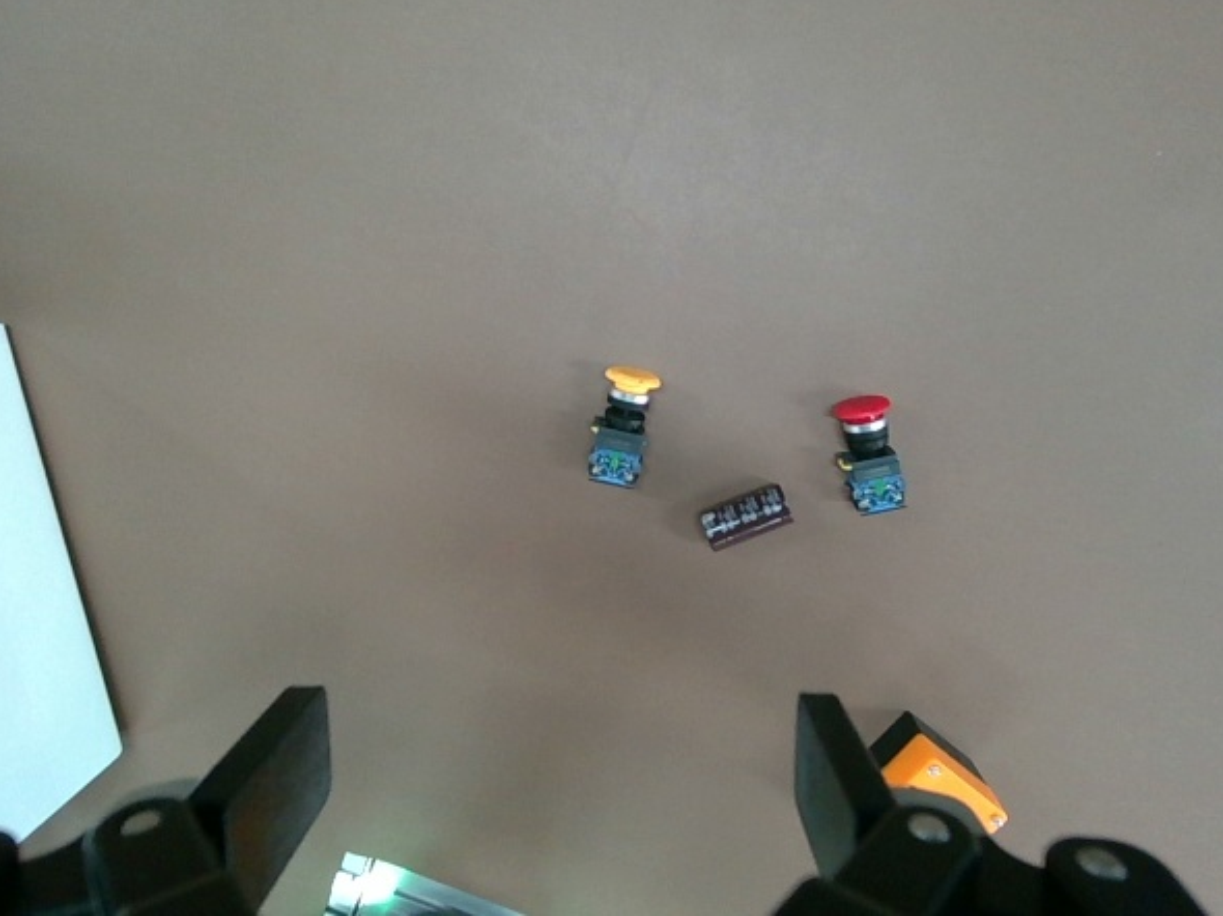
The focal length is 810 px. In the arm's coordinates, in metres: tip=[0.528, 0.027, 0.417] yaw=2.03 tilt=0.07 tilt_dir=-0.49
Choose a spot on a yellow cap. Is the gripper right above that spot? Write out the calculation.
Yellow cap: at (629, 378)
Where the gripper would land: (635, 416)
Gap right in the picture ≈ -0.004 m
Gap up in the picture ≈ 0.028 m
Picture right, in the arm's axes = (cos(yaw), sin(yaw)) = (cos(2.03), sin(2.03)) = (-0.443, 0.896)
Picture up, in the arm's axes = (-sin(yaw), cos(yaw)) = (-0.896, -0.443)
Move = gap right × picture right + gap up × picture up = -0.004 × (-0.443, 0.896) + 0.028 × (-0.896, -0.443) = (-0.023, -0.016) m
Goal = tip + move = (0.528, 0.027) + (-0.023, -0.016) = (0.505, 0.011) m
Length of the move = √((-0.023)² + (-0.016)²) = 0.028 m
Lined up (within 0.02 m)? 0.028 ≥ 0.02, so no
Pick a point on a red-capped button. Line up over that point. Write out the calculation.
Red-capped button: at (863, 409)
Where the gripper would land: (635, 416)
Gap right in the picture ≈ 0.154 m
Gap up in the picture ≈ 0.005 m
Picture right, in the arm's axes = (cos(yaw), sin(yaw)) = (cos(2.03), sin(2.03)) = (-0.443, 0.896)
Picture up, in the arm's axes = (-sin(yaw), cos(yaw)) = (-0.896, -0.443)
Move = gap right × picture right + gap up × picture up = 0.154 × (-0.443, 0.896) + 0.005 × (-0.896, -0.443) = (-0.073, 0.136) m
Goal = tip + move = (0.528, 0.027) + (-0.073, 0.136) = (0.455, 0.163) m
Length of the move = √((-0.073)² + 0.136²) = 0.154 m
Lined up already (within 0.02 m)? 0.154 ≥ 0.02, so no
